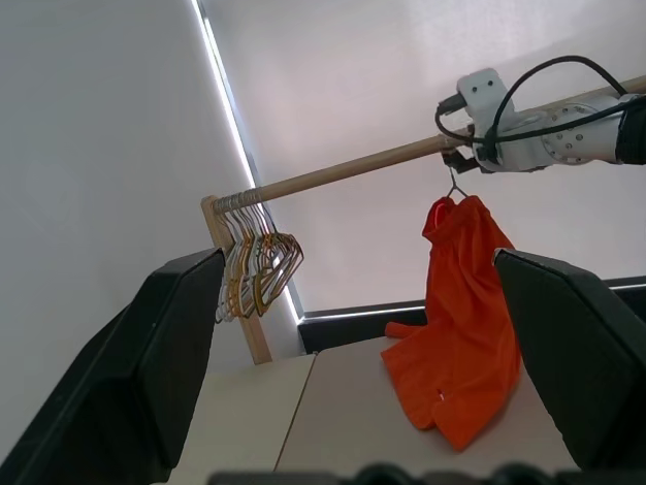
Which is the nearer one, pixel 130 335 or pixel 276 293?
pixel 130 335

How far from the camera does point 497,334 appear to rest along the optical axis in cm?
52.8

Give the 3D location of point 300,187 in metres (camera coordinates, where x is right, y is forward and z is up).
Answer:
(-0.041, 0.738, 0.101)

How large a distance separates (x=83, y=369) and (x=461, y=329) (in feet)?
1.85

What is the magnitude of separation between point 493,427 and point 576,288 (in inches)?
17.66

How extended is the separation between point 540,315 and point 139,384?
0.260 ft

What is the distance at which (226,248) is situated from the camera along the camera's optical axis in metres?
0.78

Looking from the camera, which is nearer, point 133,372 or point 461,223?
point 133,372

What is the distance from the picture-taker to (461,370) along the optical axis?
1.760 feet

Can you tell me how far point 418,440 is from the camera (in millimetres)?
472

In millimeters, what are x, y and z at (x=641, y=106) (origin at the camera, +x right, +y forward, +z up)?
(277, 350, 118)

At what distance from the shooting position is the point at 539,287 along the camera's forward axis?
87 mm

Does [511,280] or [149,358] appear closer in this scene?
[149,358]

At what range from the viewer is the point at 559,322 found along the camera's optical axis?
0.08 meters

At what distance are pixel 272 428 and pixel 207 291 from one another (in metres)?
0.56

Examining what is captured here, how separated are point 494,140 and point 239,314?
44.6 cm

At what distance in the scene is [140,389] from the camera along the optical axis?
0.204 feet

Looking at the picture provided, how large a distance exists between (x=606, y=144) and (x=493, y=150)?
0.349ft

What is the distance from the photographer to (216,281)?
3.86 inches

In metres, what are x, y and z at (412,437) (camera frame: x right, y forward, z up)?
(0.105, 0.479, -0.230)

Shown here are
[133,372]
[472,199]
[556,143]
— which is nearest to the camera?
[133,372]

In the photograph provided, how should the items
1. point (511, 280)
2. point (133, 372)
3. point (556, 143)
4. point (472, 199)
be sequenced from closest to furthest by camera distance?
point (133, 372) < point (511, 280) < point (556, 143) < point (472, 199)

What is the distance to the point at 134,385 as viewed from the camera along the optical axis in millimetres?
61
